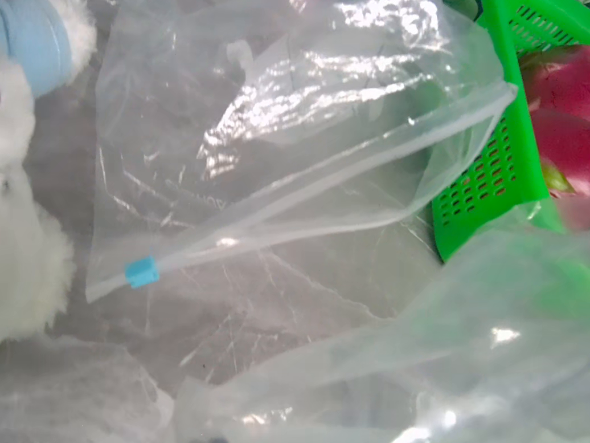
Query: Are the camera and the spot at (x=91, y=155) less than 19 inches apart? (Y/N)
Result: Y.
Query: How far off is the spot at (x=240, y=265) from whoever took this picture (inches)?
Result: 9.2 inches.
Query: So how far away from us is the spot at (x=453, y=120) in this picture (inches)?
Result: 7.5 inches.
Query: Camera-to-spot at (x=572, y=163) range (inches)?
Result: 11.6 inches.
Query: camera distance: the spot at (x=48, y=369) less than the spot at (x=430, y=251)? (Y/N)
Result: Y.
Query: How distant is the spot at (x=26, y=409) from the spot at (x=91, y=155) (inches)?
Result: 5.0 inches.
Query: What's the z-distance of the spot at (x=26, y=409) from the camera (inches)?
Result: 5.8 inches.
